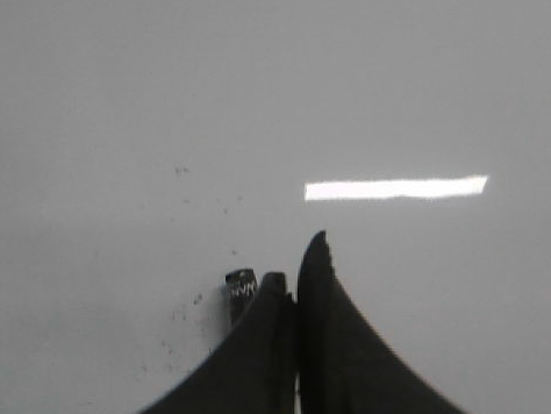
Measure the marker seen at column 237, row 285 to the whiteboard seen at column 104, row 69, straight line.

17.8 cm

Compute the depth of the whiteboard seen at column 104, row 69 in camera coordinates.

40.5 cm

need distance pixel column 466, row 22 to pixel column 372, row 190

14.1 cm

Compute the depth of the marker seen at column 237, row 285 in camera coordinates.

38.2 cm

